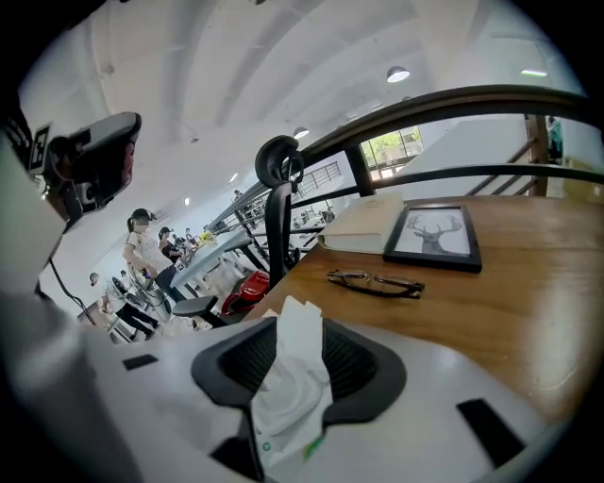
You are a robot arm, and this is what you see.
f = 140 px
For this image, is the camera closer to the spot at [210, 299] or not, when compared with the spot at [176, 287]?
Options: No | Yes
Answer:
Yes
please estimate depth for the spot at [213, 147]
Options: 1372.9 centimeters | 693.9 centimeters | 350.7 centimeters | 177.2 centimeters
Answer:
350.7 centimeters
Tell me how far into the scene the spot at [324, 253] sits, measured from the camera.
Options: 15.8 centimeters | 71.6 centimeters | 152.4 centimeters | 33.6 centimeters
Answer:
33.6 centimeters
Please compute the straight-line distance between the spot at [213, 147] and the spot at [176, 287].
Options: 791.8 centimeters | 272.0 centimeters | 1351.1 centimeters | 464.1 centimeters
Answer:
464.1 centimeters
